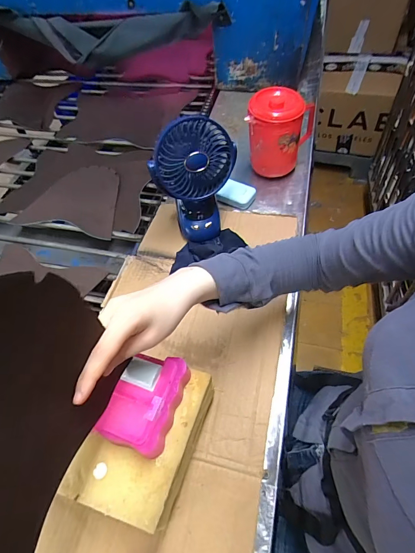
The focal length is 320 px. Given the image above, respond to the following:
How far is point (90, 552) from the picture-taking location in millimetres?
399

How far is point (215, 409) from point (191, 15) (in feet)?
2.986

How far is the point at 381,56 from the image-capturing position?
1.443m

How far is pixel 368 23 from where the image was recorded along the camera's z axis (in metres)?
1.397

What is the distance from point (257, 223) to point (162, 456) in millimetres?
463

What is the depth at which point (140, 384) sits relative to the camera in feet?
1.225

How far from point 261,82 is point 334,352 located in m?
0.963

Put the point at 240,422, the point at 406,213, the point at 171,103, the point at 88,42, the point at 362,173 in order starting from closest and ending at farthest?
the point at 406,213 → the point at 240,422 → the point at 88,42 → the point at 171,103 → the point at 362,173

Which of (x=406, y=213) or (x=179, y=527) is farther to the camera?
(x=179, y=527)

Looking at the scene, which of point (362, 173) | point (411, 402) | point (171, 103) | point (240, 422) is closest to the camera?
point (411, 402)

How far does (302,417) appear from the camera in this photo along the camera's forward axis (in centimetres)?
50.7

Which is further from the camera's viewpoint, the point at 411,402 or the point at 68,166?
the point at 68,166

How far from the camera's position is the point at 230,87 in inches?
37.72

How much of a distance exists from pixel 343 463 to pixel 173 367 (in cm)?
21.5

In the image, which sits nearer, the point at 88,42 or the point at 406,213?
the point at 406,213

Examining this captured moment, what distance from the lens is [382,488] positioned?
0.244m

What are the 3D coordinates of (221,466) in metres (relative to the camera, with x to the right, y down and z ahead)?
(0.019, 0.258, 0.437)

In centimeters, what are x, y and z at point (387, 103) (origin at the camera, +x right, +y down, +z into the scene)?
(78.6, -75.2, 139.9)

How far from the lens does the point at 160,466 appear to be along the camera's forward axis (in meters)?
0.356

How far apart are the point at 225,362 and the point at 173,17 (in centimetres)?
85.5

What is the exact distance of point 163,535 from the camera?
40.2cm

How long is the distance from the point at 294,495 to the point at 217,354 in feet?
0.730

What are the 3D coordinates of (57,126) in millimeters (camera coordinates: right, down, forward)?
(-473, -473, 1015)
